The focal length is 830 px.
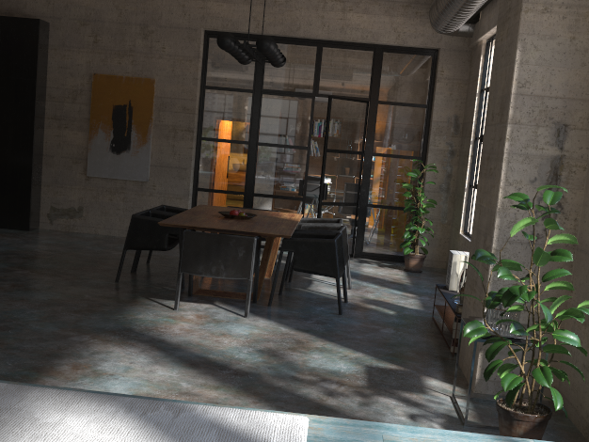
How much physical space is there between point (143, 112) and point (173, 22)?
1361 mm

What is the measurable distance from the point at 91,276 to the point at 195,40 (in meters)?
4.53

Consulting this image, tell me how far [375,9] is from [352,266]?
3640 millimetres

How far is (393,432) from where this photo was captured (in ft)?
11.8

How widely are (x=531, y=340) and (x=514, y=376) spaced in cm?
34

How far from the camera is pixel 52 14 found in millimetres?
12160

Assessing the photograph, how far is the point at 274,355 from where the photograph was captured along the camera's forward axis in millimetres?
6431

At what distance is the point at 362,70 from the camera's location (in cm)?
1222

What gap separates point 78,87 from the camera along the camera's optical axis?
1224 cm

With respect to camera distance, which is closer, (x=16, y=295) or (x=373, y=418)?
(x=373, y=418)

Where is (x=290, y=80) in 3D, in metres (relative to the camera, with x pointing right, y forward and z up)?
(-0.06, 12.30, 2.06)

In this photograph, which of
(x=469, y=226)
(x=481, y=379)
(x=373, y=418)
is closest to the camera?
(x=373, y=418)

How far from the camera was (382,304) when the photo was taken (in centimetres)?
895

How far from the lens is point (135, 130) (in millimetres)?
12217

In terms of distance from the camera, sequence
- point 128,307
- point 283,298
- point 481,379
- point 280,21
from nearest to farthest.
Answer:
1. point 481,379
2. point 128,307
3. point 283,298
4. point 280,21

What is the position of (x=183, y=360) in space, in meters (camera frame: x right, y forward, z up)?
(-0.81, 6.03, -1.02)

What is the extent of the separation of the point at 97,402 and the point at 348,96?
9.20 m

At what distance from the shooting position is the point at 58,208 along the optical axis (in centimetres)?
1242

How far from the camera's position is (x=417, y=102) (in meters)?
12.2

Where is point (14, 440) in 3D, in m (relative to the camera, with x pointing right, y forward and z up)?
(-1.05, 3.08, -0.82)

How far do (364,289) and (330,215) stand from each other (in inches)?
95.8

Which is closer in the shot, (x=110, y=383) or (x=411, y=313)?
(x=110, y=383)

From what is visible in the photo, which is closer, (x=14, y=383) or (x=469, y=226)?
(x=14, y=383)
